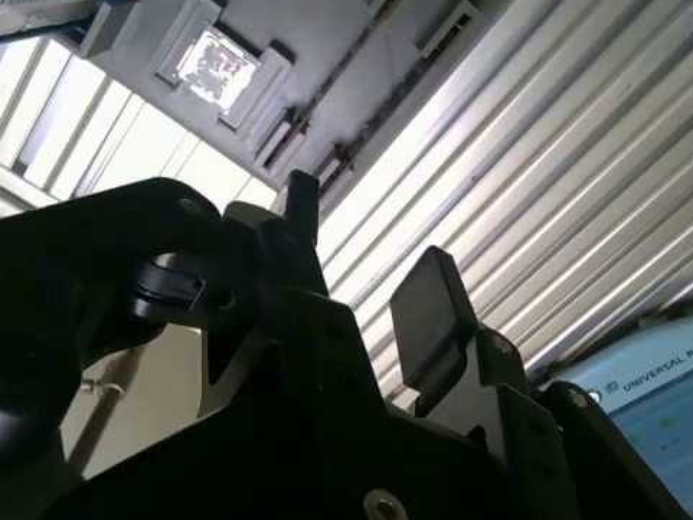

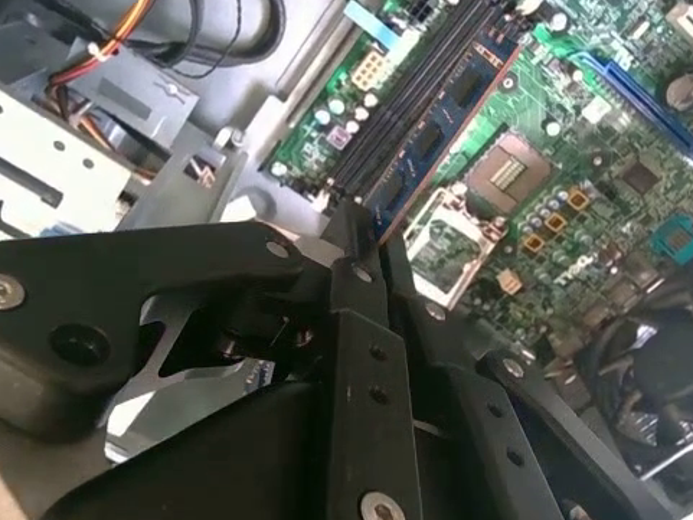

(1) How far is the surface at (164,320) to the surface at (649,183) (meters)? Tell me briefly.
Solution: Just about 0.333m.
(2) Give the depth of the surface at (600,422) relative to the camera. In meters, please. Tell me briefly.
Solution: 0.334m or so.
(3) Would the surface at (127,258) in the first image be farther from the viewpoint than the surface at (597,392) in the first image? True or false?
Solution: False.
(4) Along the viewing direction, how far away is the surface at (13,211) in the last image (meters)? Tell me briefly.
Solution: Maybe 0.193m.
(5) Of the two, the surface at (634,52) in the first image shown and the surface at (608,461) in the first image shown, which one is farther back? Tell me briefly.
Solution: the surface at (634,52) in the first image shown
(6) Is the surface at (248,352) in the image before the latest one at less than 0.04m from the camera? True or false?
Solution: False.
